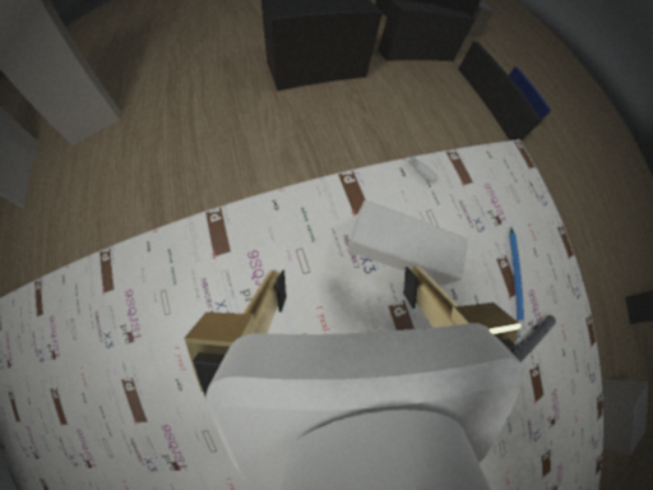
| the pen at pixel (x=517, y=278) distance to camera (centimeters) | 27.0 |
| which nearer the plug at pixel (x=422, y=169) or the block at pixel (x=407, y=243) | block |
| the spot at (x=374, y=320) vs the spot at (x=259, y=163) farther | spot at (x=259, y=163) |
